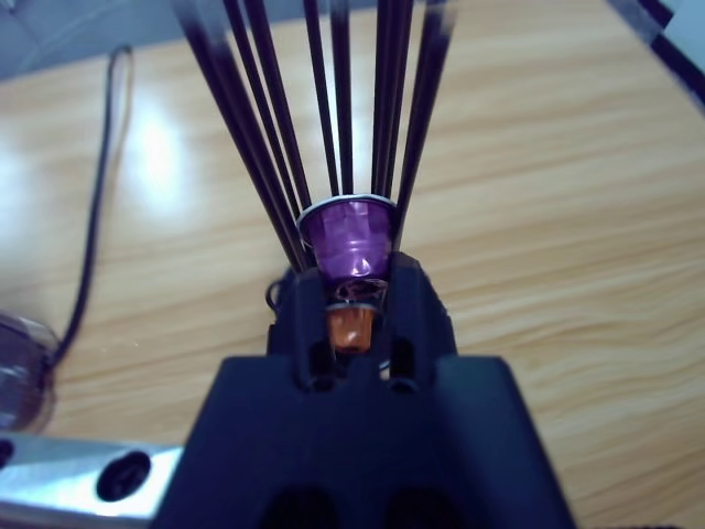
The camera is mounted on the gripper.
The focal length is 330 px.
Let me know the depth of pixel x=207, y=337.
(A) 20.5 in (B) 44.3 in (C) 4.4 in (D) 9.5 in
(D) 9.5 in

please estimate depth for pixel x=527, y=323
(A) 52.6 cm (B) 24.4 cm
(B) 24.4 cm

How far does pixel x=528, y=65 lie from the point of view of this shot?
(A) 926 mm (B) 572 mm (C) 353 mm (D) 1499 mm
(C) 353 mm

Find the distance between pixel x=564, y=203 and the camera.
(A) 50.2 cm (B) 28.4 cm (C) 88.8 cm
(B) 28.4 cm

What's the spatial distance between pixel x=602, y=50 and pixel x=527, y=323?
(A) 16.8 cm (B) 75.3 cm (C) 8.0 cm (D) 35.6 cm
(D) 35.6 cm

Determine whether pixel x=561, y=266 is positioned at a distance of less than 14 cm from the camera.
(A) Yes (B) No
(B) No

